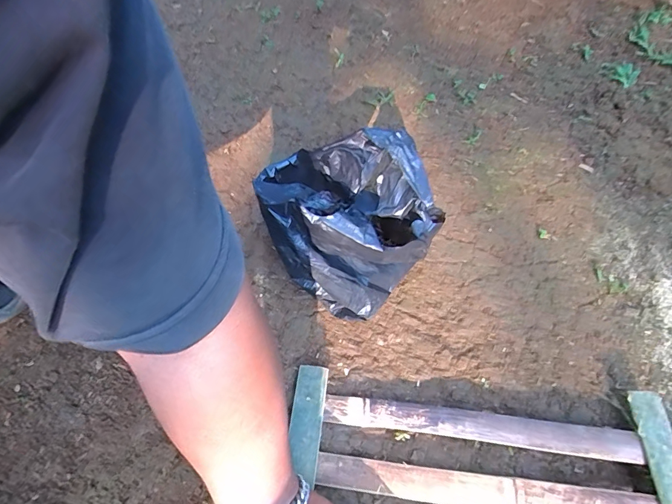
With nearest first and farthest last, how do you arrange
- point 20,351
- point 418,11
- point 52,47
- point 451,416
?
point 52,47
point 451,416
point 20,351
point 418,11

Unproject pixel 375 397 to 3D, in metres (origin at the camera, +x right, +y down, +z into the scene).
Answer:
(0.043, 0.159, 0.444)

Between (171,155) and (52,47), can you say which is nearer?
(52,47)

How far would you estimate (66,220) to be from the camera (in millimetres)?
132

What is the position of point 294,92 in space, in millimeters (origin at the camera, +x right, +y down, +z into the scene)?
(-79, -298, 761)

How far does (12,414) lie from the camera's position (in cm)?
42.7

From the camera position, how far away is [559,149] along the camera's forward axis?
673mm

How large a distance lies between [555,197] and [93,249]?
629 millimetres

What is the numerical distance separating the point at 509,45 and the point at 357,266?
0.67 meters

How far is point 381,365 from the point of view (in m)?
0.47

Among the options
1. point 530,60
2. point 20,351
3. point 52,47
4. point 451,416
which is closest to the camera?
point 52,47

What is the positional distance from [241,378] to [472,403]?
317mm

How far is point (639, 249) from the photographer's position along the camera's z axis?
0.57 m

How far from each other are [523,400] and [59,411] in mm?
502

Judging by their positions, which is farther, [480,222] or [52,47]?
[480,222]

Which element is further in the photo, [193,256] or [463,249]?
[463,249]

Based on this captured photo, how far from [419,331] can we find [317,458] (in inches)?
7.33

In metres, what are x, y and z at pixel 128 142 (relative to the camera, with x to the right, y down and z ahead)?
(-0.077, -0.040, 0.149)

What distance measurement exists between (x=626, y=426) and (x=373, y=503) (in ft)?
0.87

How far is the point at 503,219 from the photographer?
58.8cm

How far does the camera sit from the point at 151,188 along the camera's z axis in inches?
6.35

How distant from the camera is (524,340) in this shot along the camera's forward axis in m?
0.49

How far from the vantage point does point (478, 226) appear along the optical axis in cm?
58.1
